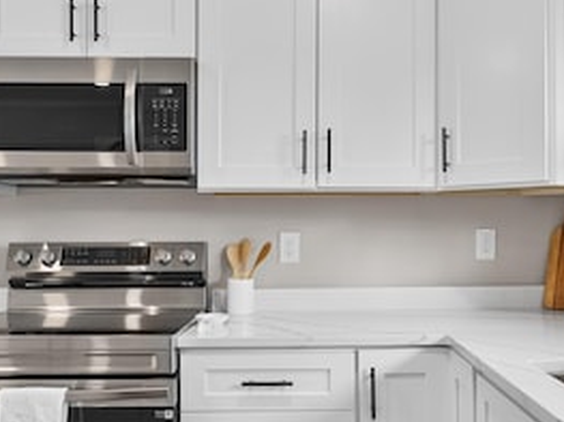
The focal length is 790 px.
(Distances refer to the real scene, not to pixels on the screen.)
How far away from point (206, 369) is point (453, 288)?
3.60 ft

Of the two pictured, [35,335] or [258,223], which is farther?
[258,223]

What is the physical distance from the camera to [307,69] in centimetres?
265

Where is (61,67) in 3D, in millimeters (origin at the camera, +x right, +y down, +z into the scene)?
(-718, -467, 2642)

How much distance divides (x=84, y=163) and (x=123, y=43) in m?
0.42

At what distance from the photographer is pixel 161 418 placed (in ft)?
7.32

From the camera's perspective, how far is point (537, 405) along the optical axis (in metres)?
1.31

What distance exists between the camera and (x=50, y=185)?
9.66 feet

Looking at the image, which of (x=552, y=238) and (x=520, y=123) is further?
(x=552, y=238)

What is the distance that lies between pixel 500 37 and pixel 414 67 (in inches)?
12.0

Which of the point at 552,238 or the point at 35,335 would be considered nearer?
the point at 35,335

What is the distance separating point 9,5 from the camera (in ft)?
8.84

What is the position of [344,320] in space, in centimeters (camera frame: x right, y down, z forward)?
(21, 37, 263)

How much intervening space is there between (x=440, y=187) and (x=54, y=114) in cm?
130

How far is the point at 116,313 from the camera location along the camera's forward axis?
9.27ft

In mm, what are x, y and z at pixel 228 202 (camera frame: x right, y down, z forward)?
(-197, -30, 2972)

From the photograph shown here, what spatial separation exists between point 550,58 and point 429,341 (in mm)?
927

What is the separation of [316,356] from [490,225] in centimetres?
103

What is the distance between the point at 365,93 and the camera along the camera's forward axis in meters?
2.66

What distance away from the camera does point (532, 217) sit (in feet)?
9.68

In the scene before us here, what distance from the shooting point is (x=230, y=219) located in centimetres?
297
